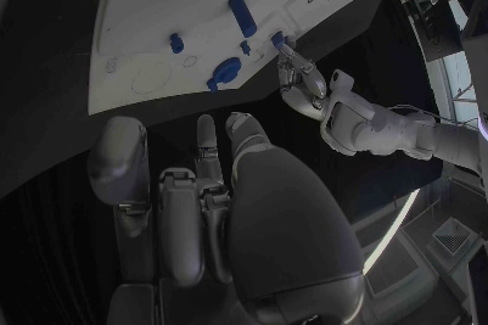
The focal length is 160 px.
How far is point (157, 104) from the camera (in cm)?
28.1
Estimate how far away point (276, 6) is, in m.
0.20
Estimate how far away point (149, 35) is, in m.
0.12
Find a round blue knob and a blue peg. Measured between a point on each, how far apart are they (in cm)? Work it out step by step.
Round blue knob: at (225, 72), depth ≈ 29.7 cm
Blue peg: at (242, 13), depth ≈ 14.1 cm
Difference in the image plane ≈ 3.8 cm
Depth difference = 29.7 − 14.1 = 15.6 cm
Distance = √(difference in the image plane² + depth difference²) = √(3.8² + 15.6²) = 16.1 cm
